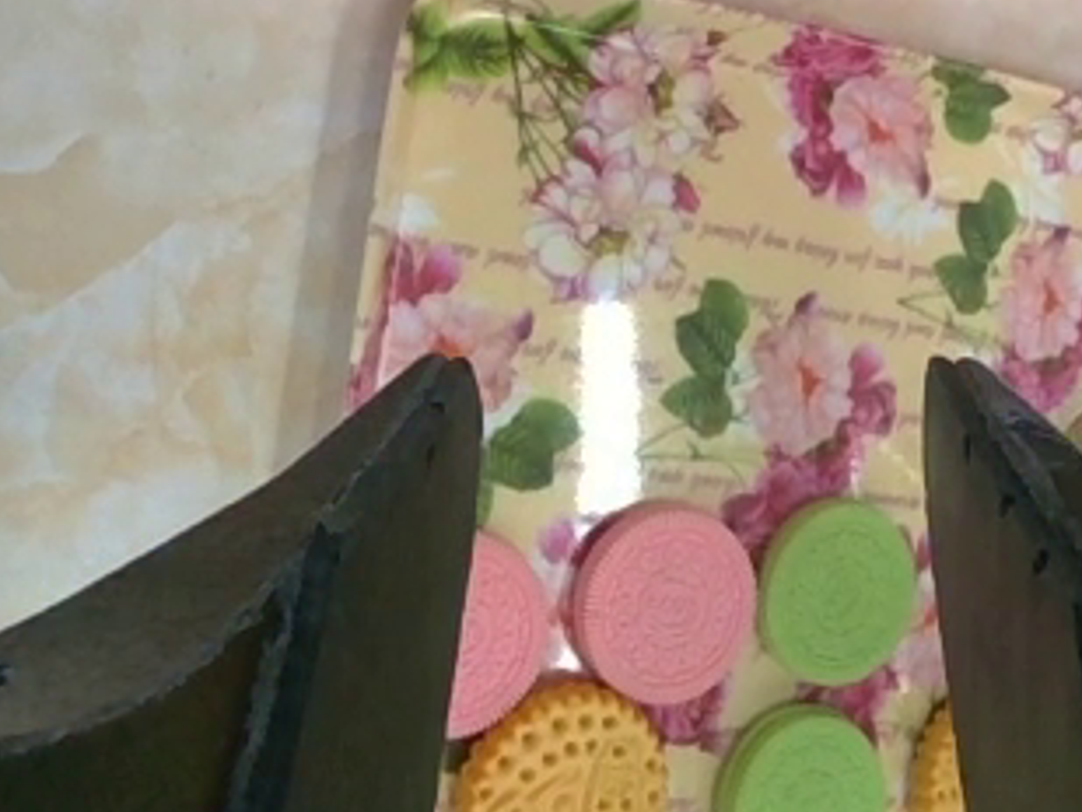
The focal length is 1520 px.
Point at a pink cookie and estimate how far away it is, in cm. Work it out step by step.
Pixel: (667, 575)
Opposite edges: (620, 690), (707, 514)
Apparent span = sqrt((707 - 620)**2 + (690 - 514)**2) = 196 px
Real span ~ 4.3 cm
Depth = focal length * real span / apparent span = 1520 * 4.3 / 196 = 33.3 cm
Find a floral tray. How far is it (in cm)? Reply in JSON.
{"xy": [730, 208], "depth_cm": 36.5}
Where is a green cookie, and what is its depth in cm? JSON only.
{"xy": [800, 792], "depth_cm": 35.8}
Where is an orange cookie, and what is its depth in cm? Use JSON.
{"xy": [565, 782], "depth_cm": 32.8}
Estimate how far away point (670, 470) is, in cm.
35.4
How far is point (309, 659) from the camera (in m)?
0.08
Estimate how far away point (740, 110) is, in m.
0.37
